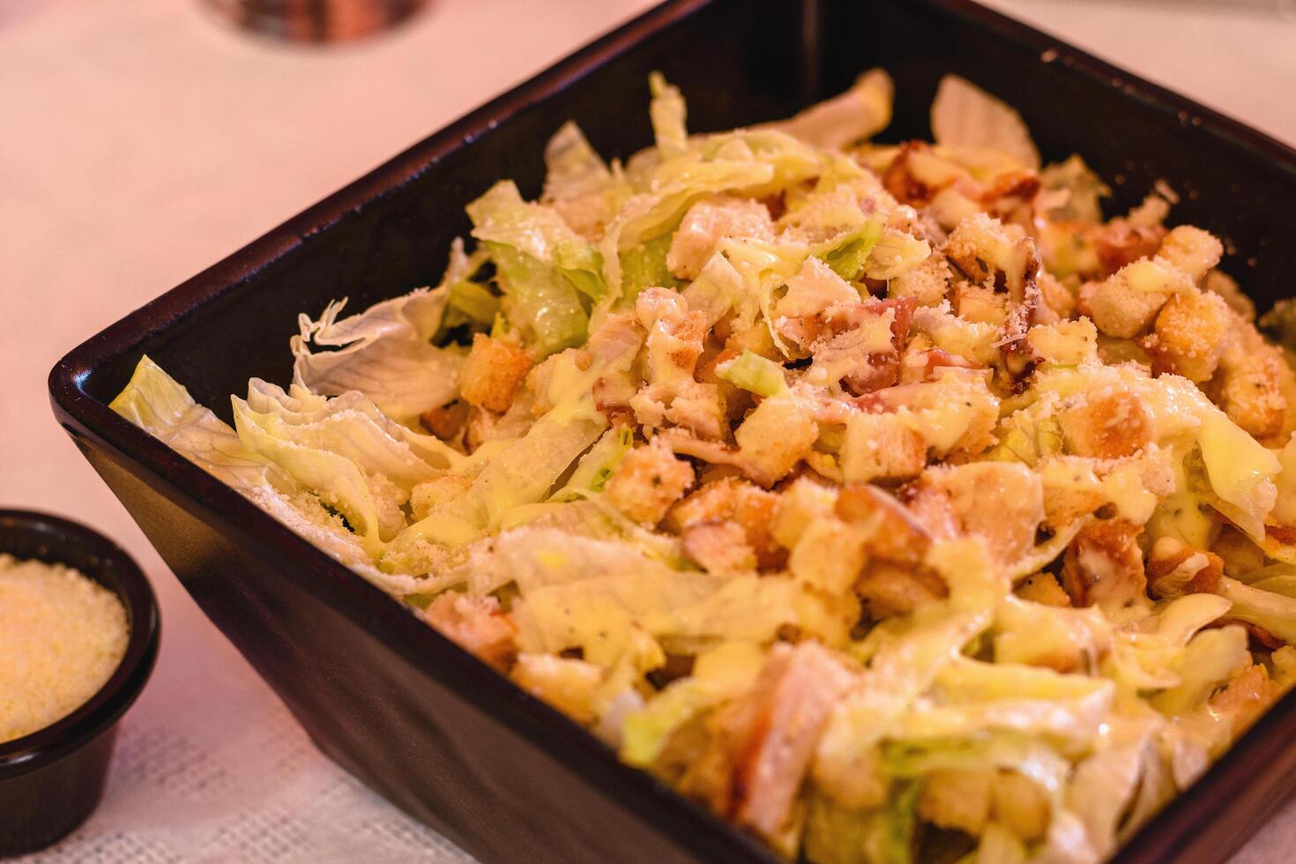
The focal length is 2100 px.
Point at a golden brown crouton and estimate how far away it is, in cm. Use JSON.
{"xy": [735, 512], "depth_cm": 42.0}
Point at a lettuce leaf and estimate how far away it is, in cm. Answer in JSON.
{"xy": [381, 353], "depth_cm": 50.8}
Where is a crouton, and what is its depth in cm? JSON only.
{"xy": [995, 504], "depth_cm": 41.7}
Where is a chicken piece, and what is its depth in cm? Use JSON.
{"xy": [783, 732], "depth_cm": 37.1}
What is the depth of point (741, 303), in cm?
47.0
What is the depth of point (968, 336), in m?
0.462
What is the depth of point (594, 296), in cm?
50.4
